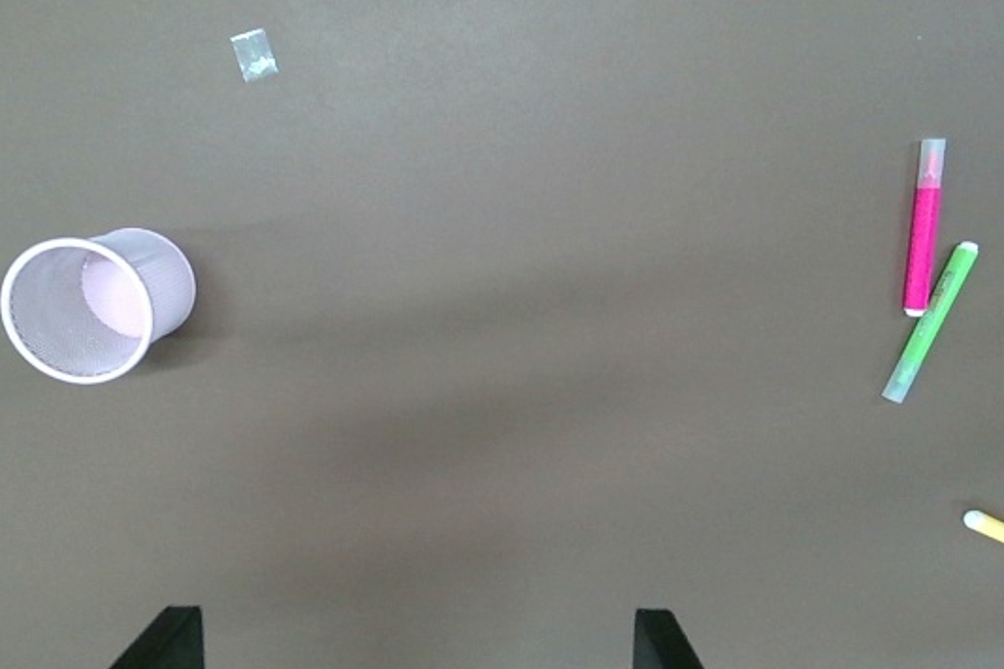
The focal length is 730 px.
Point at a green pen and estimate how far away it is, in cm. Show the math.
Location: (929, 321)
Edge pixels: (890, 400), (969, 242)
Size in the image = sqrt((969 - 890)**2 + (400 - 242)**2) = 177 px
Real size ~ 13.0 cm
Depth = focal length * real size / size in the image = 730 * 13.0 / 177 = 53.6 cm
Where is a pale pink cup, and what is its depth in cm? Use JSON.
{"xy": [95, 302], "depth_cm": 52.5}
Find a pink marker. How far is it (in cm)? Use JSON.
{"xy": [922, 227], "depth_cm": 53.3}
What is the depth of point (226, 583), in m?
0.595
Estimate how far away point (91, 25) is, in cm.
48.5
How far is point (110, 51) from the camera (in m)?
0.490
